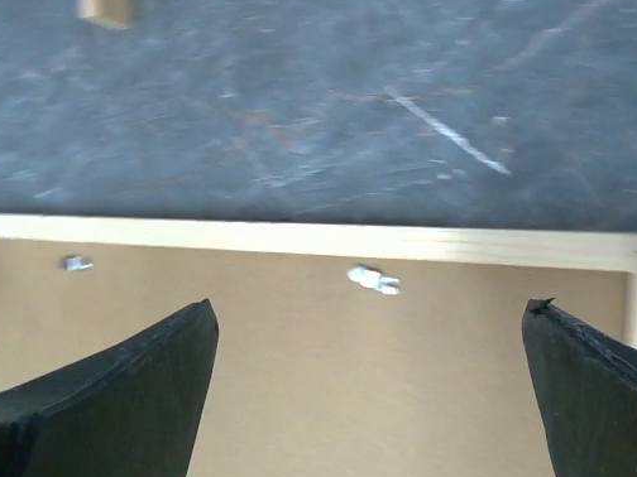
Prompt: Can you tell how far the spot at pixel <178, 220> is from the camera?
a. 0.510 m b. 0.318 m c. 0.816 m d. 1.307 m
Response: b

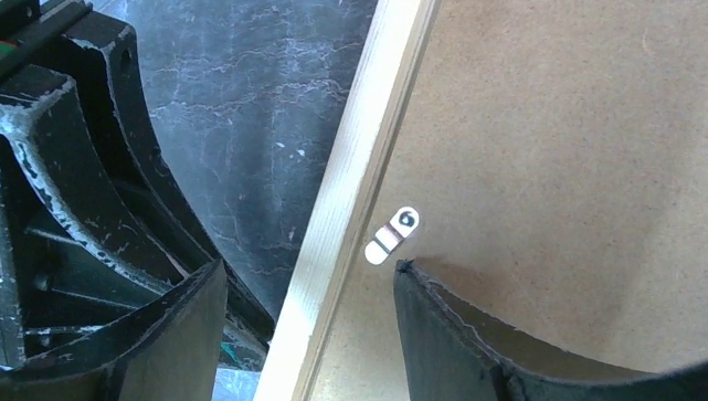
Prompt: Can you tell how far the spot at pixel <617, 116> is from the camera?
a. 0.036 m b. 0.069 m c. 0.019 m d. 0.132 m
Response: d

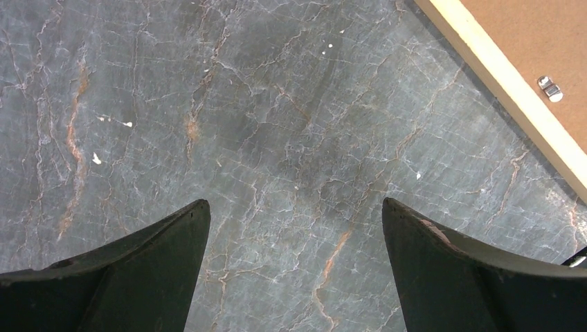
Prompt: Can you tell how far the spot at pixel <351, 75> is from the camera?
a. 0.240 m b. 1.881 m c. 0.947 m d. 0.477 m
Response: a

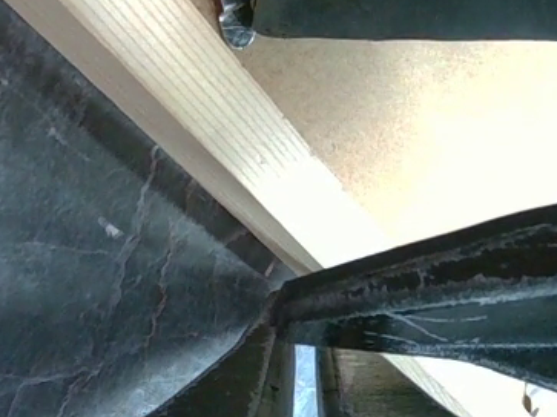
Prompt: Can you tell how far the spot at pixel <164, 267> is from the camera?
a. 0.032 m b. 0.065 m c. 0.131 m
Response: c

